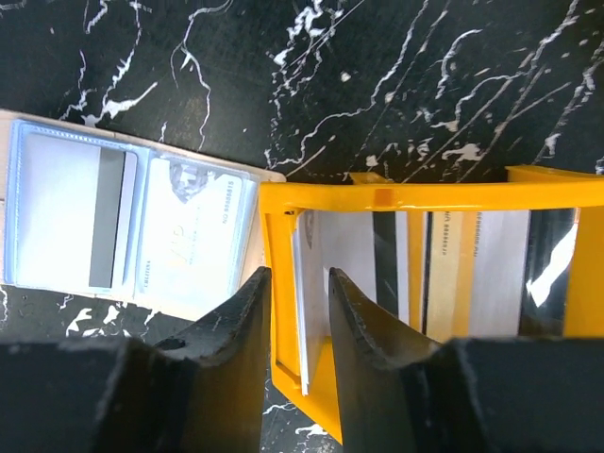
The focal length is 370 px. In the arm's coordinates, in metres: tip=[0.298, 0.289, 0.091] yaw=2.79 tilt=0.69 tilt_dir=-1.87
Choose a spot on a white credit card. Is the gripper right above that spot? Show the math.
White credit card: pixel (190, 245)
Going straight down, the gripper lands at: (304, 261)
Error right in the picture ≈ -0.071 m
Error up in the picture ≈ -0.001 m
Picture right, in the arm's axes = (cos(yaw), sin(yaw)) = (cos(2.79), sin(2.79)) = (-0.939, 0.344)
Picture up, in the arm's axes = (-sin(yaw), cos(yaw)) = (-0.344, -0.939)
Move = error right × picture right + error up × picture up = -0.071 × (-0.939, 0.344) + (-0.001) × (-0.344, -0.939) = (0.067, -0.023) m
Target = tip + move = (0.298, 0.289) + (0.067, -0.023) = (0.365, 0.266) m
Distance to move = √(0.067² + (-0.023)²) = 0.071 m
Lined up (within 0.02 m)? 0.071 ≥ 0.02, so no
